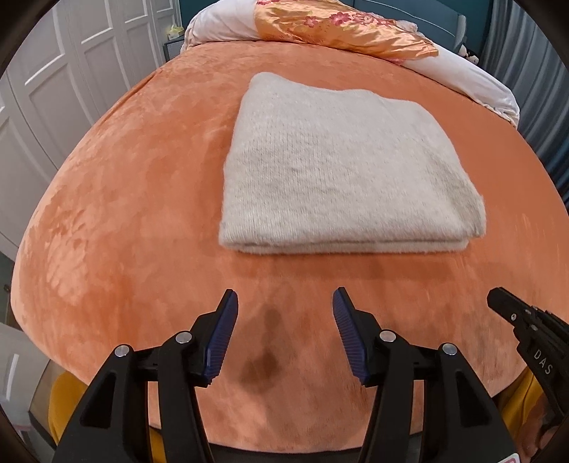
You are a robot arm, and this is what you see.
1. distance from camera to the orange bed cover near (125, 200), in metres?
0.208m.
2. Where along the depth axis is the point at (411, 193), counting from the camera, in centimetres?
16.8cm.
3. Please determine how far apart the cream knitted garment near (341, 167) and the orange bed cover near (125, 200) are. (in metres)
0.235m.
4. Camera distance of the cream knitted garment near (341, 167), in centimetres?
16.6cm.
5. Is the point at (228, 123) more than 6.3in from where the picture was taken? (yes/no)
Yes.
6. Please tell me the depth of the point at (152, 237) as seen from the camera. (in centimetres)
18.8cm.
